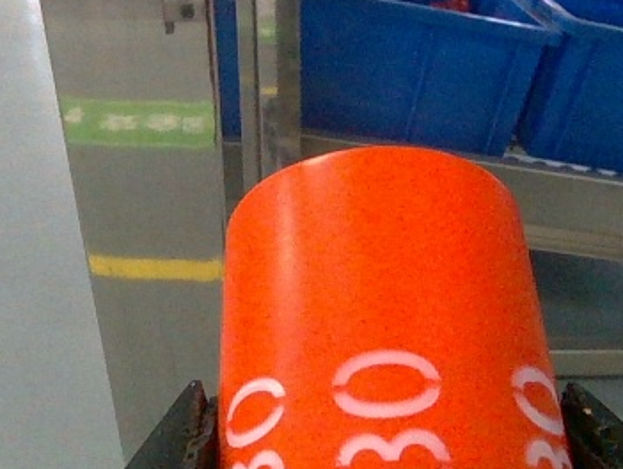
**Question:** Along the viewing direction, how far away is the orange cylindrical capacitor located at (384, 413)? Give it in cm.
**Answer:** Close to 7.2 cm.

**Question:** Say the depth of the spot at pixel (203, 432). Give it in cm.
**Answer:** Close to 7.8 cm.

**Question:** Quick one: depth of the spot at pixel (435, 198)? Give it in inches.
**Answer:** It's about 3.4 in away.

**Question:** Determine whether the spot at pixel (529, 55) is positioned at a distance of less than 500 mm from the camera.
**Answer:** no

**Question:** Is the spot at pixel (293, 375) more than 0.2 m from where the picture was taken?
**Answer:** no

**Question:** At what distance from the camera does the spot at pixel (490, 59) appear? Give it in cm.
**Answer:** 81.1 cm.

